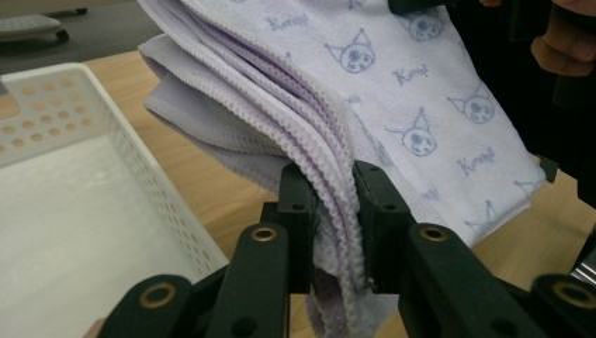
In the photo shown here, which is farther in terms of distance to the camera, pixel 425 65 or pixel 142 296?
pixel 425 65

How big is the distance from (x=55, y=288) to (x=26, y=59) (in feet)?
5.515

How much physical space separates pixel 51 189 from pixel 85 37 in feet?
5.638

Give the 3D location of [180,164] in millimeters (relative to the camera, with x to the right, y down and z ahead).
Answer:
(-128, -6, 330)

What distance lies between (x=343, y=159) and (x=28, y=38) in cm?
205.6

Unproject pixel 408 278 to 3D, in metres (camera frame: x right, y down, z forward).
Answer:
(0.026, 0.026, 0.073)

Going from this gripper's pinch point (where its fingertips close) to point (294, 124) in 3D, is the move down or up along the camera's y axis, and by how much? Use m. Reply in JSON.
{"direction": "up", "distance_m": 0.021}

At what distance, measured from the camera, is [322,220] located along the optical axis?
3.71 inches

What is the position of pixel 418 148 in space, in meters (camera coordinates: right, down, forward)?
(0.064, -0.011, 0.162)

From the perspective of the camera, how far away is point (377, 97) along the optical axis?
0.556 ft

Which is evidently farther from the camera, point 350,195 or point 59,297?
point 59,297

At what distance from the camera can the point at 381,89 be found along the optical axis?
173 mm

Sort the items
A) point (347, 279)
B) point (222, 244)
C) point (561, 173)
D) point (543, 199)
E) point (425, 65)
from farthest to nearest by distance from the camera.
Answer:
1. point (561, 173)
2. point (543, 199)
3. point (222, 244)
4. point (425, 65)
5. point (347, 279)

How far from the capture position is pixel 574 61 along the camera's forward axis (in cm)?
18.6

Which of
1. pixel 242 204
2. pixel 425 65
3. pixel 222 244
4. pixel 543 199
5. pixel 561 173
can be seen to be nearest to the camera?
pixel 425 65

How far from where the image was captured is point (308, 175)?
0.093 metres

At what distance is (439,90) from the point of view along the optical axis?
0.587 feet

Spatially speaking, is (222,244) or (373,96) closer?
(373,96)

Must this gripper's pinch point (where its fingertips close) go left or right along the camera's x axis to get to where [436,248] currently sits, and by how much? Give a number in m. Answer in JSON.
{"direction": "right", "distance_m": 0.020}

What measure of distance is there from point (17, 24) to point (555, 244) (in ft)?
6.743

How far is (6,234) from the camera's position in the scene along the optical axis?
254 mm

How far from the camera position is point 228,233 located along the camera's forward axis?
0.281m

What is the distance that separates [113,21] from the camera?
1.727 meters

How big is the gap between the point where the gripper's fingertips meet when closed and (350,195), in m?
0.020

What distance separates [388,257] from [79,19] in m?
2.232

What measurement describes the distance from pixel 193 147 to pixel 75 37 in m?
1.734

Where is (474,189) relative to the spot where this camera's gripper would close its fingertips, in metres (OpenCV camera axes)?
(0.084, 0.003, 0.047)
